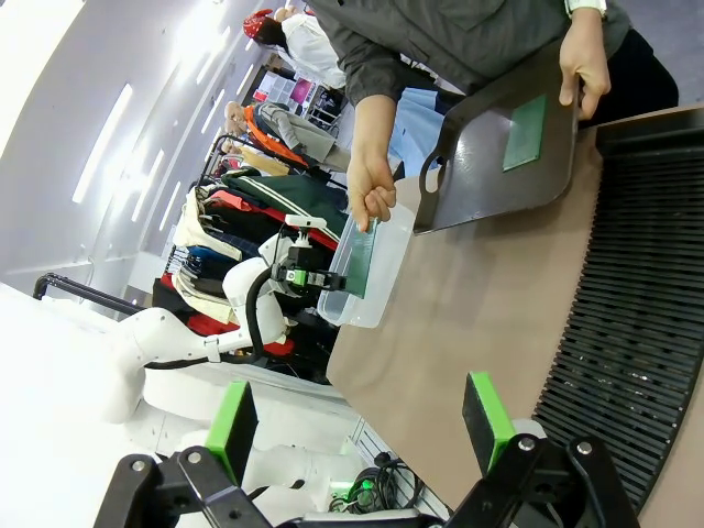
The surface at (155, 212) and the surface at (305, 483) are 486 centimeters apart.
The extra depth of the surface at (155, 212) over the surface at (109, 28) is 262 centimeters.
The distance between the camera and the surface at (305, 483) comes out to 91 centimeters.
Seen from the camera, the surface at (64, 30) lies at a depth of 172 centimeters.
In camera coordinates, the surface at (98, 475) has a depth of 106 centimeters.
